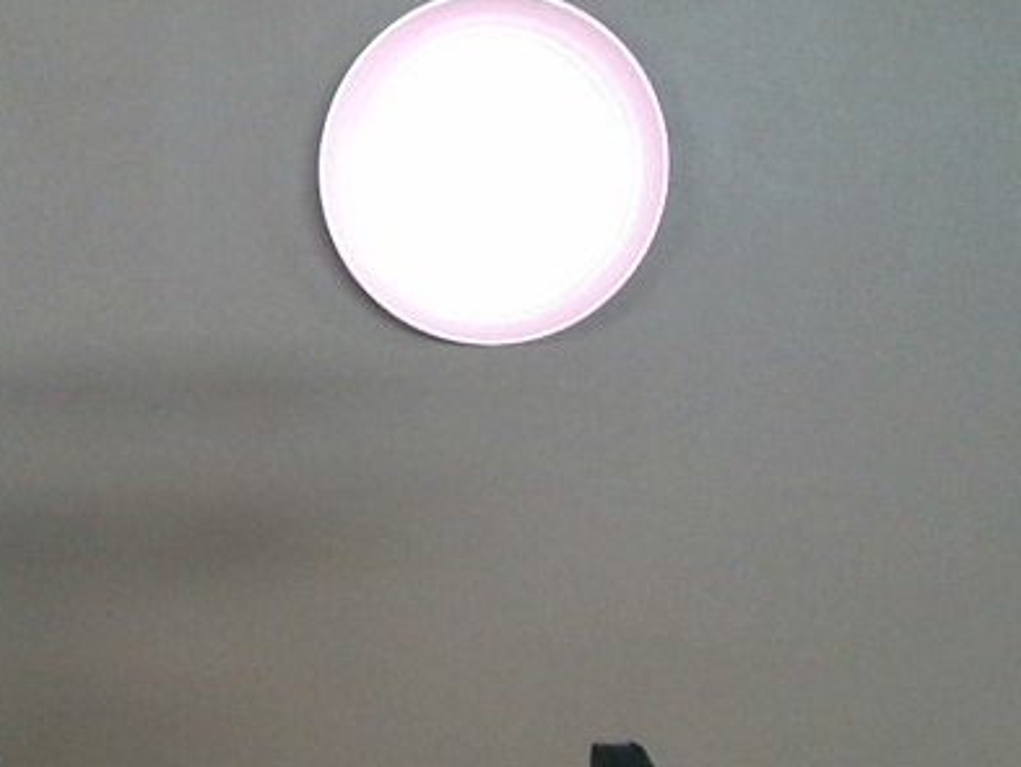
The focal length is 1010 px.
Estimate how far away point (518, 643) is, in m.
0.637
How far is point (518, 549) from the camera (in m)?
0.627
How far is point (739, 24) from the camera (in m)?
0.572
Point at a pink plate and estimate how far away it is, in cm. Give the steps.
Pixel: (494, 167)
Edge pixels: (366, 294), (620, 40)
Apparent size = sqrt((620 - 366)^2 + (294 - 40)^2) = 359 px
Real size: about 20.1 cm
Distance = focal length * real size / apparent size = 1010 * 20.1 / 359 = 56.5 cm
